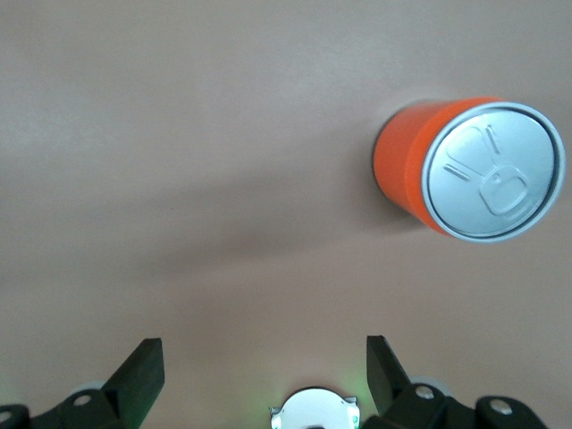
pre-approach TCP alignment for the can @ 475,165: right 9.0 inches, up 3.5 inches
